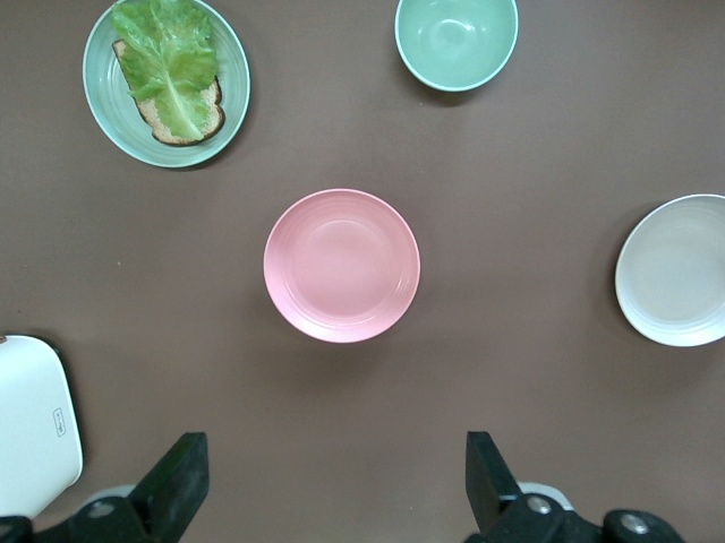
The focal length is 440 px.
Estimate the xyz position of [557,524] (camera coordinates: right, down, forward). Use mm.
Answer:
(43, 56, 98)

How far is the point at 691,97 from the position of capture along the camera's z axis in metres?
0.532

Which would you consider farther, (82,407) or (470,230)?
(82,407)

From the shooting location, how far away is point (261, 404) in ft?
2.029

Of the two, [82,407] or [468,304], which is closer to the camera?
[468,304]

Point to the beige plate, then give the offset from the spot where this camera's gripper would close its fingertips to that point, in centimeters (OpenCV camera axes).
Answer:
(676, 269), offset (41.2, -7.1, 39.8)

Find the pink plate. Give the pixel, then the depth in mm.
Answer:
(341,265), 578 mm

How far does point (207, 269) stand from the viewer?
0.585 metres

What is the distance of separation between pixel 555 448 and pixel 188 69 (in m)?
0.693

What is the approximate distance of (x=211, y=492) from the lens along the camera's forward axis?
646 mm

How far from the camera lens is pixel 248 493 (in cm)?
64.5

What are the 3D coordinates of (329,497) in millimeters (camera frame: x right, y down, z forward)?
(-54, 326, 643)

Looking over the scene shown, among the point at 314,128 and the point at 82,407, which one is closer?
the point at 314,128

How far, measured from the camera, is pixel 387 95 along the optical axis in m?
0.540

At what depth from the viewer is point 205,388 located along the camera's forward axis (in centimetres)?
61.6

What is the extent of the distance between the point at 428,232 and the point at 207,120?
306 mm

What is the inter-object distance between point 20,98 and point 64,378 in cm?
36.9

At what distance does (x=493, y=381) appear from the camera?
0.604m

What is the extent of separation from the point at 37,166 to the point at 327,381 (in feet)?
1.554
